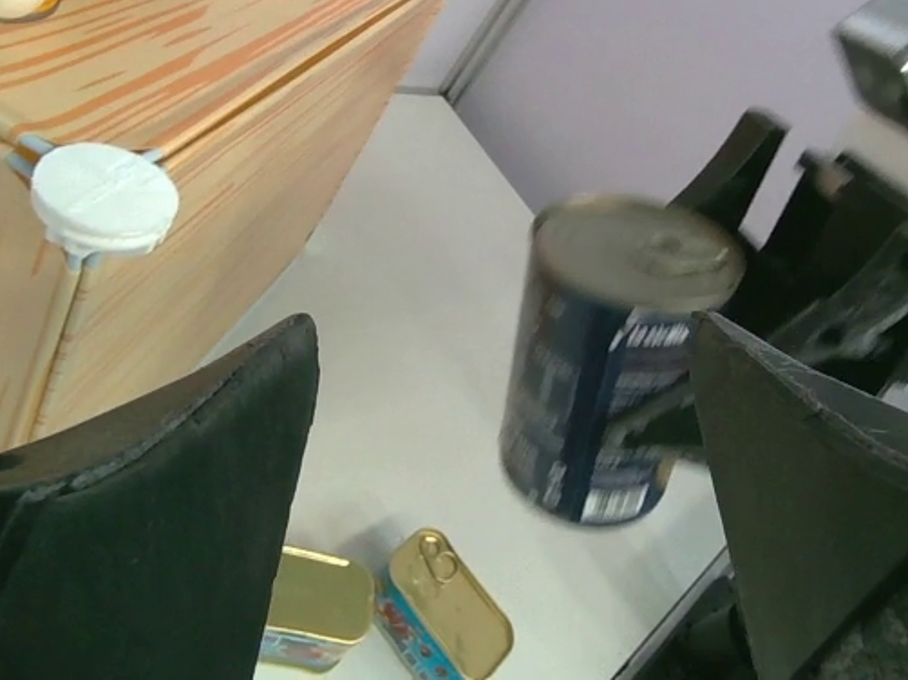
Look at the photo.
quick one: does the tin at pixel column 322, row 594 move right or left to get to the can at pixel column 624, row 272?
Right.

hey, quick one: if someone slid the tin at pixel column 322, row 594 over to the can at pixel column 624, row 272, would it be getting closer to the camera or farther from it?
Closer.

To get to the tin at pixel column 322, row 594, does the can at pixel column 624, row 272 need to travel up or down in the frame?
Down.

